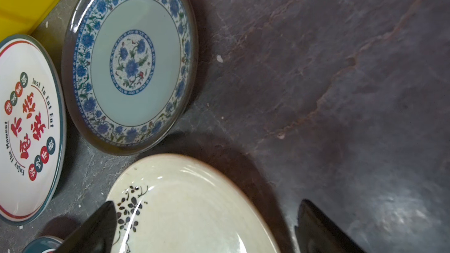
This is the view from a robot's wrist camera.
Bucketing x into two bins where bin 0 is the right half, which does the plate seen at (130,44) fall in, column 0 or column 1?
Column 1.
Taking max over x of the image's centre point and the plate seen at (130,44), which would be picked, the centre or the object?
The centre.
